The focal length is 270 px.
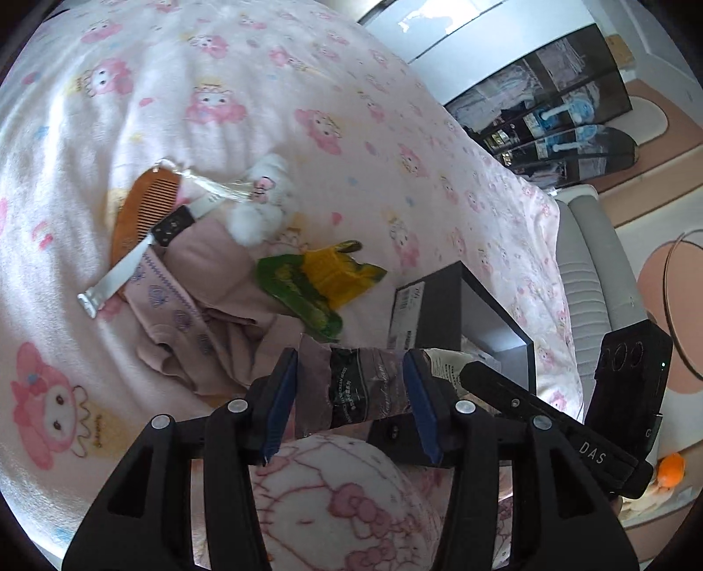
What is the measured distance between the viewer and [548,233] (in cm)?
103.3

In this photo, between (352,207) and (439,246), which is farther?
(439,246)

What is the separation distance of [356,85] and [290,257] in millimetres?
454

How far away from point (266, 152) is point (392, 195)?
22.2cm

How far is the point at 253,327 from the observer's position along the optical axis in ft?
0.713

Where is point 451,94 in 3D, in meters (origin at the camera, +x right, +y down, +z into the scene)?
(0.698, -1.317, 1.408)

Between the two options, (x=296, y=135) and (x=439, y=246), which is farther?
(x=439, y=246)

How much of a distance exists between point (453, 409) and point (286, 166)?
0.274 meters

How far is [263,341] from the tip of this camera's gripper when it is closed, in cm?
11.1

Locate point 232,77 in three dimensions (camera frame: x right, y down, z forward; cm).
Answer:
(-15.9, -28.3, 25.9)

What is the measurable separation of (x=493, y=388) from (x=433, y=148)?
66.6 centimetres

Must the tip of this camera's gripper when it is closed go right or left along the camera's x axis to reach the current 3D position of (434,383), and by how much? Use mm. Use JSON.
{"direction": "right", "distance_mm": 31}

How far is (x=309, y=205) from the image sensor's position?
299 millimetres

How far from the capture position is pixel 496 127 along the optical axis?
1.526m

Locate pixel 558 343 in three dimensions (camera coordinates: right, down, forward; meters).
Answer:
(0.658, 0.180, 0.646)

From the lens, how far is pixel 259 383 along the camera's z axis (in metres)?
0.091

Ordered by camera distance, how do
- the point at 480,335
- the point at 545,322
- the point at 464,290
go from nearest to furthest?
the point at 464,290
the point at 480,335
the point at 545,322

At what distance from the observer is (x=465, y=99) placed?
4.692 ft

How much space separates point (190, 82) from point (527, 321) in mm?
919

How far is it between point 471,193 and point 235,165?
28.37 inches

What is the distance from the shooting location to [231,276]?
0.222m

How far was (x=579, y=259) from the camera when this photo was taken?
36.56 inches

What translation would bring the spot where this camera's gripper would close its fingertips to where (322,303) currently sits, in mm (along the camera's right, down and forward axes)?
(-27, -17, 147)

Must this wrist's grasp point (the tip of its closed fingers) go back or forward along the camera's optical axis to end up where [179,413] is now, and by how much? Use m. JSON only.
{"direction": "forward", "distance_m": 0.023}

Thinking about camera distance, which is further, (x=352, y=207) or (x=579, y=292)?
(x=579, y=292)

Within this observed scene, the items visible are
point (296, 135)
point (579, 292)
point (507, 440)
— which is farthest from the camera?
point (579, 292)

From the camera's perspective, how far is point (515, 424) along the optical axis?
0.220ft
